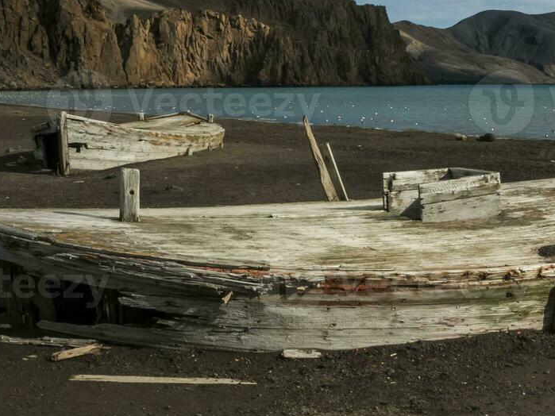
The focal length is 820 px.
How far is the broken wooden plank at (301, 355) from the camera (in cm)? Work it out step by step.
Edges: (280, 354), (322, 354)
Actual span: about 35.9 cm
Span in the image = 322 - 280 = 42 px
Distance from the camera = focal length * actual span / span in the image = 820 * 35.9 / 42 = 700.9 cm
